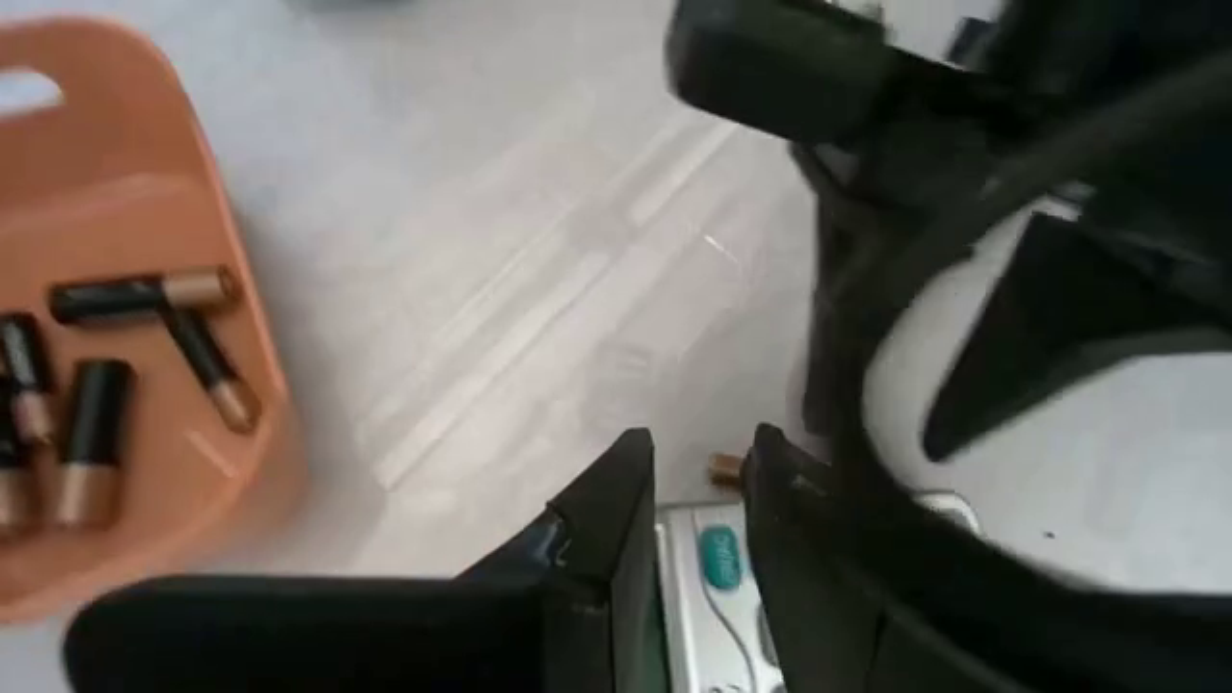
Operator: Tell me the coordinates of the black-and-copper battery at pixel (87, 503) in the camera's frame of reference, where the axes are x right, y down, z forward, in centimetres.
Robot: -15.1, 4.2, 17.4
